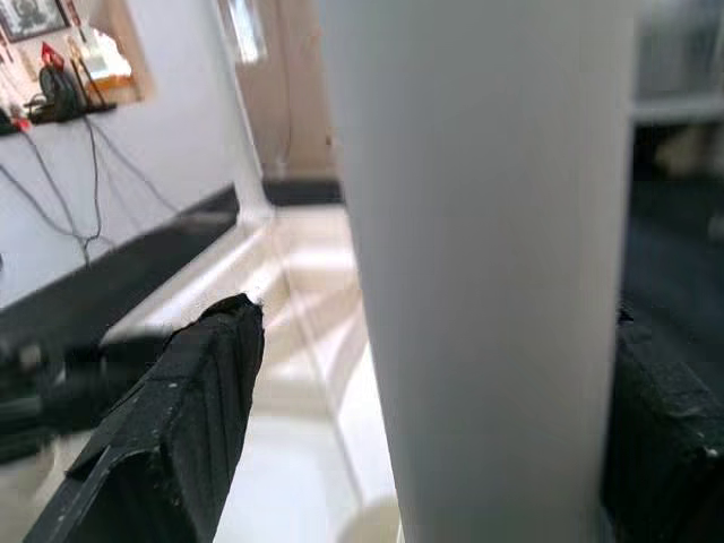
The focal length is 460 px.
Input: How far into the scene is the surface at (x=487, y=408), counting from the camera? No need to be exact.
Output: around 0.06 meters
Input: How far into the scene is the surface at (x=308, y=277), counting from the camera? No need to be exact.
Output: around 0.48 meters
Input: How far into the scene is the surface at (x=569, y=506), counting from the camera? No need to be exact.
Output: around 0.07 meters
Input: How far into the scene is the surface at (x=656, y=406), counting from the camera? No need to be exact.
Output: around 0.06 meters
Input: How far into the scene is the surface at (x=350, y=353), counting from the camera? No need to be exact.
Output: around 0.37 meters
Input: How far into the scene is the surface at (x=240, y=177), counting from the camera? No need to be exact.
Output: around 0.59 meters
